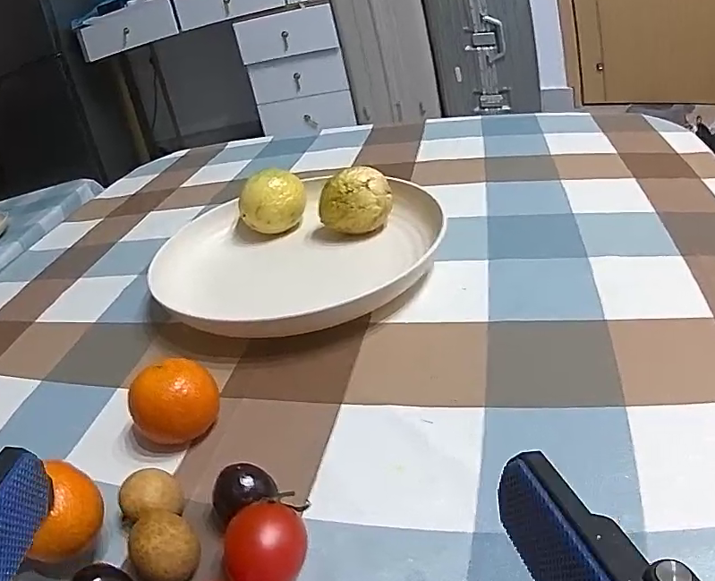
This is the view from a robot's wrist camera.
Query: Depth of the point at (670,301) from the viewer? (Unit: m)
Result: Somewhere near 0.275 metres.
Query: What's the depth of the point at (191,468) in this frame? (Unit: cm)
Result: It's about 22.9 centimetres away.
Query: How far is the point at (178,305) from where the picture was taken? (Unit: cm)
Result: Close to 32.9 centimetres.
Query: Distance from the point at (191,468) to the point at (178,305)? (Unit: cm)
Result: It's about 12.8 centimetres.
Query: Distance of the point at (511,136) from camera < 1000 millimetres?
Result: Yes.
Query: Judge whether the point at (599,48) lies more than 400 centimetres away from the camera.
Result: No.
